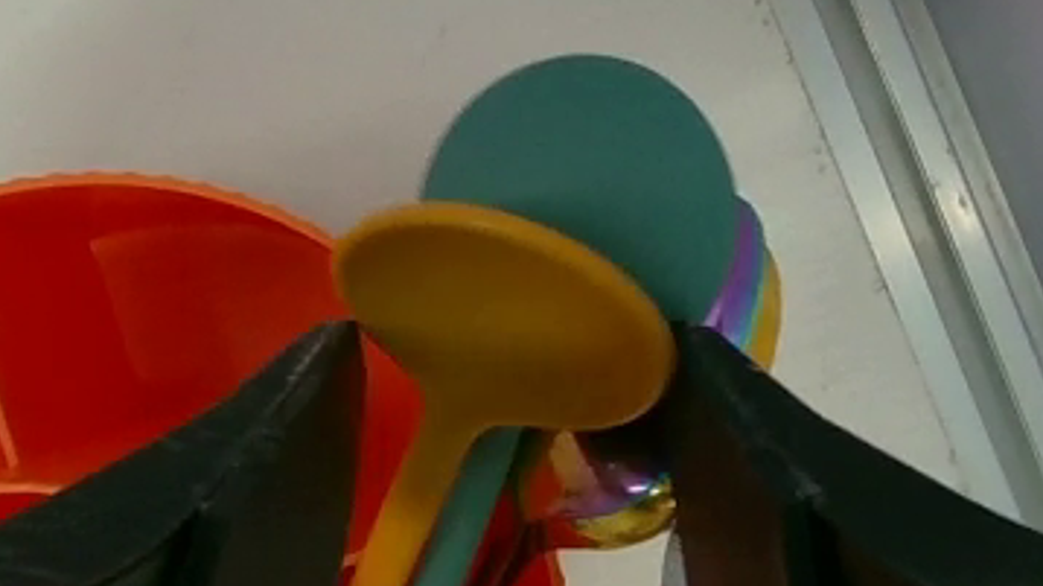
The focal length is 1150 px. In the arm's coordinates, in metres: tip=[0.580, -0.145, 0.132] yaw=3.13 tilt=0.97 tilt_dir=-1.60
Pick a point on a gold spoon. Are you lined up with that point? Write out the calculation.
Gold spoon: pixel (461, 295)
Where the gripper would land if lowered vertically: (508, 348)
Error right in the picture ~ -0.005 m
Error up in the picture ~ 0.007 m
Picture right, in the arm's axes = (cos(yaw), sin(yaw)) = (cos(3.13), sin(3.13)) = (-1.000, 0.012)
Picture up, in the arm's axes = (-sin(yaw), cos(yaw)) = (-0.012, -1.000)
Move = error right * picture right + error up * picture up = -0.005 * (-1.000, 0.012) + 0.007 * (-0.012, -1.000) = (0.005, -0.007) m
Target = tip + move = (0.580, -0.145) + (0.005, -0.007) = (0.585, -0.152) m
Distance to move = sqrt(0.005**2 + (-0.007)**2) = 0.009 m
Lined up (within 0.02 m)? 0.009 < 0.02, so yes
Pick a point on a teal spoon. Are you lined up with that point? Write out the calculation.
Teal spoon: pixel (592, 150)
Where the gripper would land if lowered vertically: (508, 348)
Error right in the picture ~ 0.010 m
Error up in the picture ~ 0.023 m
Picture right, in the arm's axes = (cos(yaw), sin(yaw)) = (cos(3.13), sin(3.13)) = (-1.000, 0.012)
Picture up, in the arm's axes = (-sin(yaw), cos(yaw)) = (-0.012, -1.000)
Move = error right * picture right + error up * picture up = 0.010 * (-1.000, 0.012) + 0.023 * (-0.012, -1.000) = (-0.010, -0.023) m
Target = tip + move = (0.580, -0.145) + (-0.010, -0.023) = (0.570, -0.168) m
Distance to move = sqrt((-0.010)**2 + (-0.023)**2) = 0.025 m
Lined up (within 0.02 m)? 0.025 >= 0.02, so no
